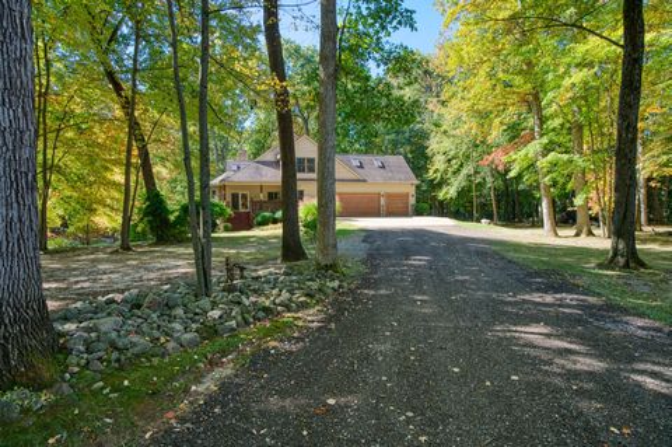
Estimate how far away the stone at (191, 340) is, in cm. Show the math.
Opposite edges: (179, 339), (200, 339)
Real size ≈ 21.1 cm
Size in the image = 200 - 179 = 21 px
Focal length ≈ 360 px
Depth = focal length * real size / size in the image = 360 * 21.1 / 21 = 361.7 cm
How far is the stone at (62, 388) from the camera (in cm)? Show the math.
Opposite edges: (52, 390), (73, 390)
Real size ≈ 14.5 cm
Size in the image = 73 - 52 = 21 px
Depth = focal length * real size / size in the image = 360 * 14.5 / 21 = 248.6 cm
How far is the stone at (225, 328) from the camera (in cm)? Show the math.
Opposite edges: (217, 330), (236, 325)
Real size ≈ 22.7 cm
Size in the image = sqrt((236 - 217)^2 + (330 - 325)^2) = 20 px
Depth = focal length * real size / size in the image = 360 * 22.7 / 20 = 408.6 cm
